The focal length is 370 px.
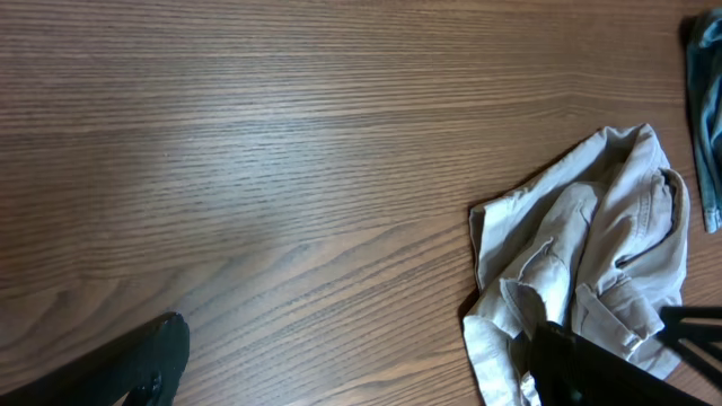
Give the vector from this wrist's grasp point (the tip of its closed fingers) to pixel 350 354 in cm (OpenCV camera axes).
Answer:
(-0.9, 8.7, 19.8)

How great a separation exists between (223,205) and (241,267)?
4.5 cm

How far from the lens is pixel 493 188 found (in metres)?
0.347

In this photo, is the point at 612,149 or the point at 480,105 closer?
the point at 480,105

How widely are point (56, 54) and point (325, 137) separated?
0.163 m

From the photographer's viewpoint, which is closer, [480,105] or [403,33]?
[403,33]

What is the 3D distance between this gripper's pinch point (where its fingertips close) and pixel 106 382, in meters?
0.054

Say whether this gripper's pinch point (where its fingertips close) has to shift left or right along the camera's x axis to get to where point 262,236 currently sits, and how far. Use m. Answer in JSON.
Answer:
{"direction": "left", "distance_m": 0.069}

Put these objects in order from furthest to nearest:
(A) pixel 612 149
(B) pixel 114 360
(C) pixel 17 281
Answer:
(A) pixel 612 149 > (C) pixel 17 281 > (B) pixel 114 360

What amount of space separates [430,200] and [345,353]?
0.473 ft

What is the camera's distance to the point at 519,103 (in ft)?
1.160

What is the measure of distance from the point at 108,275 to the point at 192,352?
72 mm

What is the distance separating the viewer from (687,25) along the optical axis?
0.470 metres

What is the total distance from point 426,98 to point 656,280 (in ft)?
0.897

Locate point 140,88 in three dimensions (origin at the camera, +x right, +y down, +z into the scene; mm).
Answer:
(-135, -70, 220)

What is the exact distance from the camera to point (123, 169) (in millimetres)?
219

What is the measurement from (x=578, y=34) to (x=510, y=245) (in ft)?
0.777

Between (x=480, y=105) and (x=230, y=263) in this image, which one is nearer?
(x=230, y=263)

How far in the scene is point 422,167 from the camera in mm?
311

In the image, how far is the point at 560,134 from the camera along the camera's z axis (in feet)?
1.252

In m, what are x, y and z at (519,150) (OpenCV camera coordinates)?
(0.154, -0.053, 0.358)

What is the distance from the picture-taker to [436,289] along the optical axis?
0.326 m

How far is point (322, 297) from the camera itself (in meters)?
0.280

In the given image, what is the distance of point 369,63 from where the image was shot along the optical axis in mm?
284

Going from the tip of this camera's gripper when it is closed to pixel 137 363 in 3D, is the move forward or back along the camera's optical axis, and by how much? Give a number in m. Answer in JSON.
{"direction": "back", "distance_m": 0.021}

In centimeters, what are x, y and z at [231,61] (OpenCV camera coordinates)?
(-8.6, -9.5, 24.1)

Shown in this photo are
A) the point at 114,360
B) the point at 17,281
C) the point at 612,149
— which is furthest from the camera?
the point at 612,149
